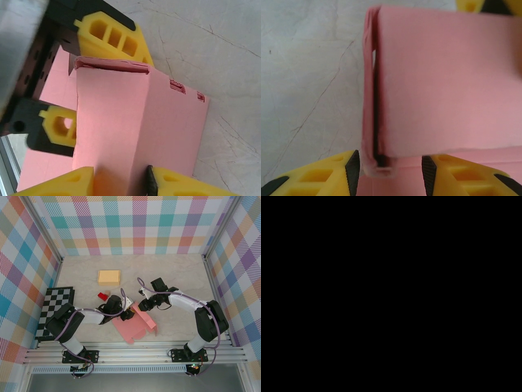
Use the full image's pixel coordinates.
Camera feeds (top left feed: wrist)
As far as I can tell, the raised pink wall at 110,124 is 9.2 cm from the camera.
The distance from the camera to the spot at pixel 77,177 is 7.9 cm.
From where the picture was taken, the spot at pixel 208,21 is about 17.2 cm away.
The direct distance between the spot at pixel 235,90 and the raised pink wall at 110,124 works out to 10.7 cm.
For the spot at pixel 1,181 versus the spot at pixel 235,90, closer to the camera is the spot at pixel 235,90.
From the camera's viewpoint, the farther of the spot at pixel 249,86 and the spot at pixel 180,0 is the spot at pixel 180,0.
The depth of the spot at pixel 194,54 is 17.4 cm.
